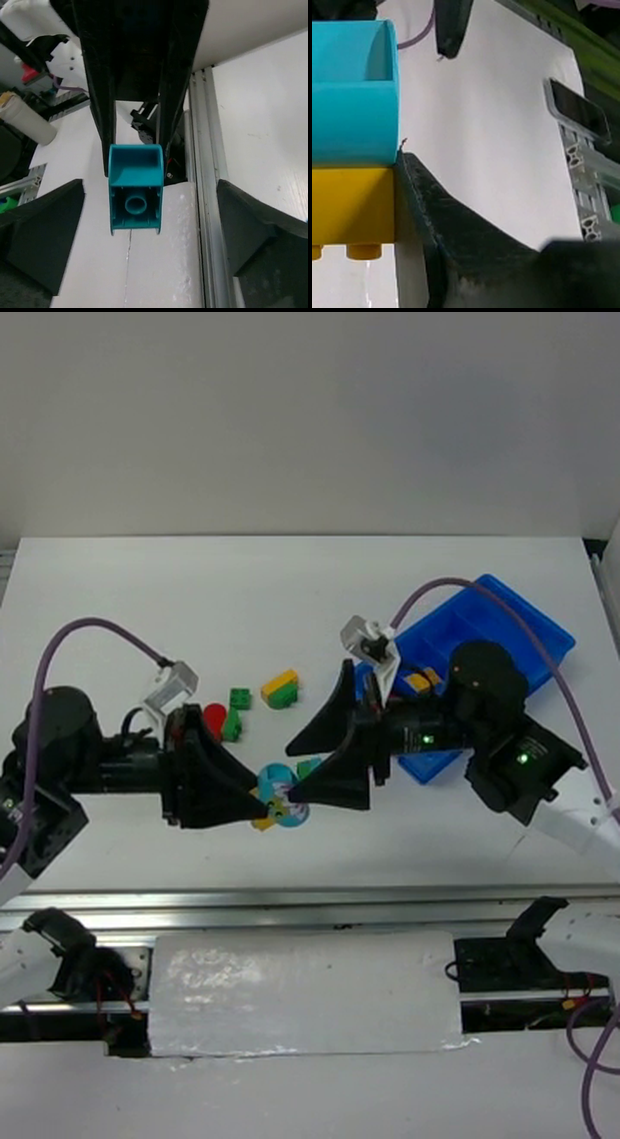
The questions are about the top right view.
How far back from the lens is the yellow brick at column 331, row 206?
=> 13.2 centimetres
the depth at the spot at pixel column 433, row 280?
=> 7.9 centimetres
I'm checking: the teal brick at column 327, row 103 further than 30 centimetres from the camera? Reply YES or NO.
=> NO
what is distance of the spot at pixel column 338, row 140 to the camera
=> 12.6 centimetres
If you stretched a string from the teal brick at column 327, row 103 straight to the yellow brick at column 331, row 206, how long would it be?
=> 2.7 centimetres
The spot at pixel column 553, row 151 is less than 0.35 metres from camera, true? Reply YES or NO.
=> NO
